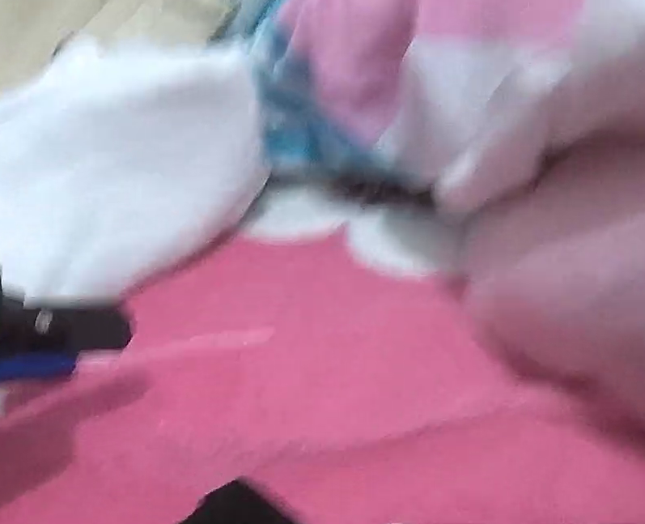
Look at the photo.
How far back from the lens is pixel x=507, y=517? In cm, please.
15.5 centimeters or so.
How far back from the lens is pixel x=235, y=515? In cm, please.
15.2 centimeters or so.
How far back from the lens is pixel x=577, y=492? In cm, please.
15.8 centimeters or so.
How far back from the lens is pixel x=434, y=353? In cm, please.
21.0 centimeters or so.
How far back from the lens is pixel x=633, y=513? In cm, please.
15.0 centimeters or so.
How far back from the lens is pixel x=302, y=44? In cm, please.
26.7 centimeters or so.
